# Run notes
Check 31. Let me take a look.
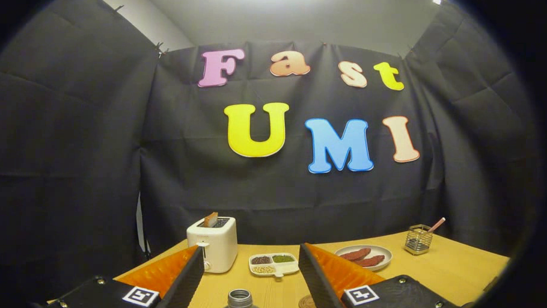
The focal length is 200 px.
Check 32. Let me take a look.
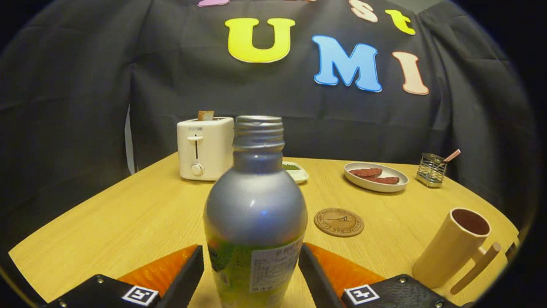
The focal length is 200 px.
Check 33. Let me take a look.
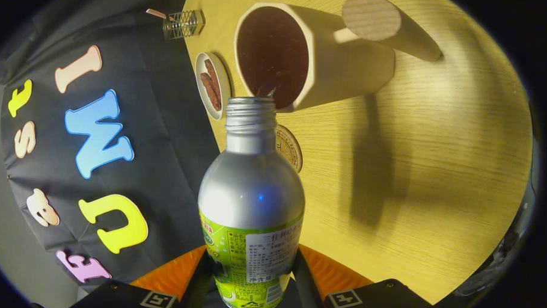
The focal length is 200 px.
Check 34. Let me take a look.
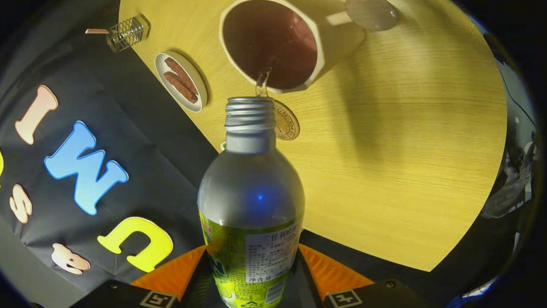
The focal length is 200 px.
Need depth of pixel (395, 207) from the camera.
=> 29.9 centimetres
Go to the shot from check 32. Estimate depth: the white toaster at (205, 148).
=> 43.3 centimetres
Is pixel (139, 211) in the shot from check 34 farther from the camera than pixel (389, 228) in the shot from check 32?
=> yes
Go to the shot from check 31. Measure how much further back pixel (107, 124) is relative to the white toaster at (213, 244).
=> 17.3 centimetres
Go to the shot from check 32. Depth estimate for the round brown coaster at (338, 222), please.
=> 29.2 centimetres
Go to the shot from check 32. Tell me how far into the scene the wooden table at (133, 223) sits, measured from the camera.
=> 24.2 centimetres
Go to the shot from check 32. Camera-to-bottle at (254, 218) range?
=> 8.9 centimetres
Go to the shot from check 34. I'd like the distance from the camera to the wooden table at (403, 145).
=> 21.2 centimetres
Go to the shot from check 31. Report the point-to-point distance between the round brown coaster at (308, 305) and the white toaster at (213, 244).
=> 30.3 centimetres
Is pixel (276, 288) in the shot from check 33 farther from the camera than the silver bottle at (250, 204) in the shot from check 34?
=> yes
